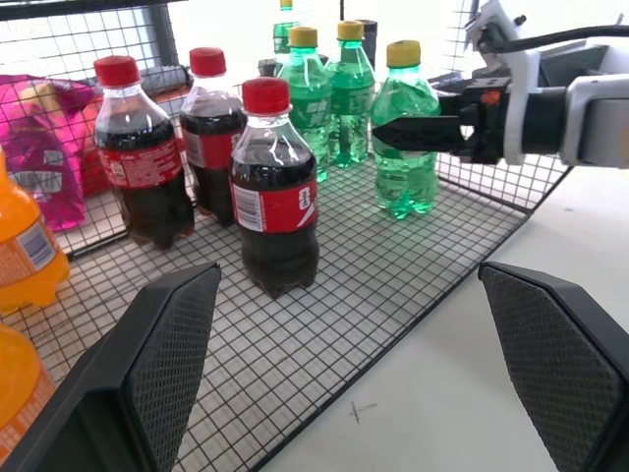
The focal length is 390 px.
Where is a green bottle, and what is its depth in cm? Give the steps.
Position in the image: (350, 73)
Endpoints: (348, 21), (353, 162)
Apparent size = sqrt((353 - 348)**2 + (162 - 21)**2) = 141 px
Actual size ~ 15.5 cm
Distance from the camera = focal length * actual size / apparent size = 390 * 15.5 / 141 = 42.9 cm
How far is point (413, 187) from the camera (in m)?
0.377
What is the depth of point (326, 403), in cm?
23.3
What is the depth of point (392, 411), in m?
0.229
